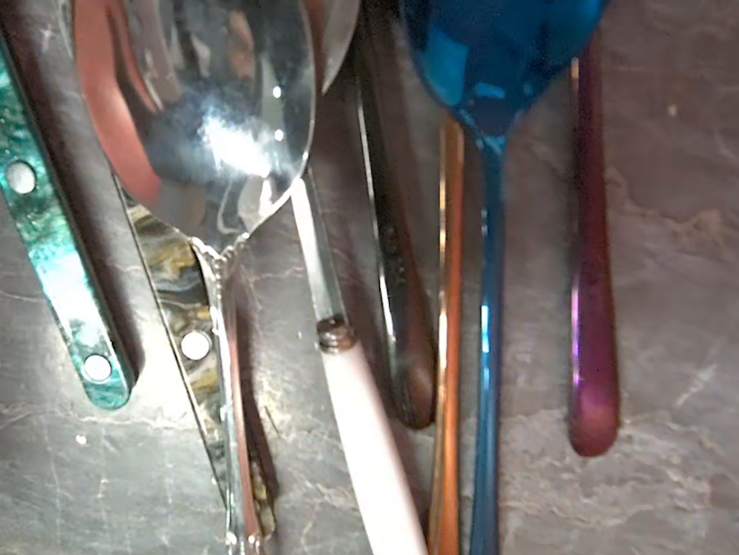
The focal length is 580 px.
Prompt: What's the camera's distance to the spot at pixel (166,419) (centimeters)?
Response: 14.8 cm

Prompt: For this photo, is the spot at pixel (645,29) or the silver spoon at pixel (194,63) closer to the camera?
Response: the silver spoon at pixel (194,63)

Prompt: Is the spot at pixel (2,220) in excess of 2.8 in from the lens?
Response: yes

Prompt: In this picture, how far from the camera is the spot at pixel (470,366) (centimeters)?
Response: 15.1 cm

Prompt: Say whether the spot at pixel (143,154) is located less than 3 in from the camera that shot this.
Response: no

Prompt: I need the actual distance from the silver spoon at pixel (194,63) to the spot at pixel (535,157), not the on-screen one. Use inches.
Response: 3.1 in

